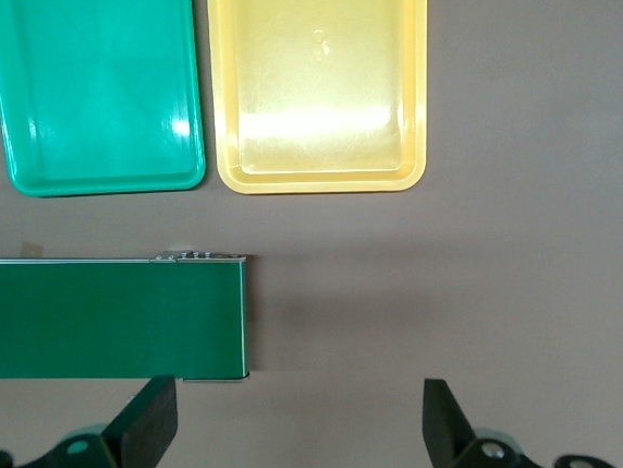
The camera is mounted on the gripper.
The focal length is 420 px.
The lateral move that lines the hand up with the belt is 258 mm to the left.
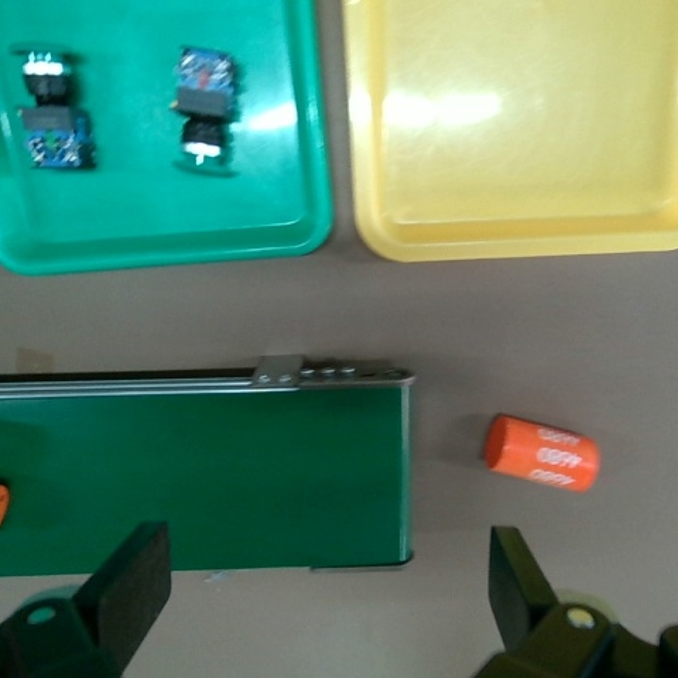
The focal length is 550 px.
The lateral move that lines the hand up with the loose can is 150 mm to the right.
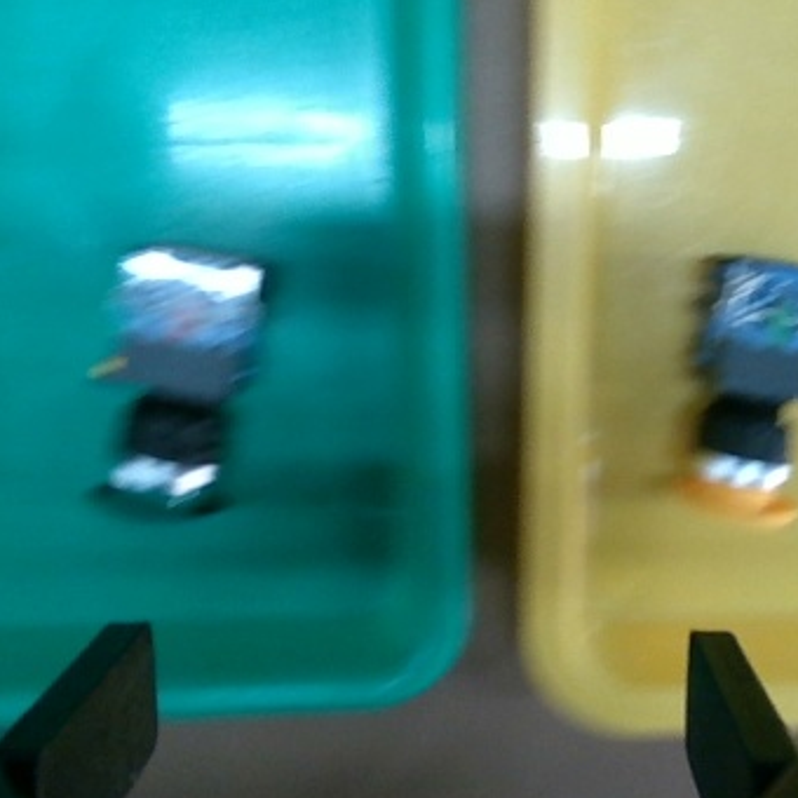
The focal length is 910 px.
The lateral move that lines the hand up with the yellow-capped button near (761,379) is 91 mm to the right.
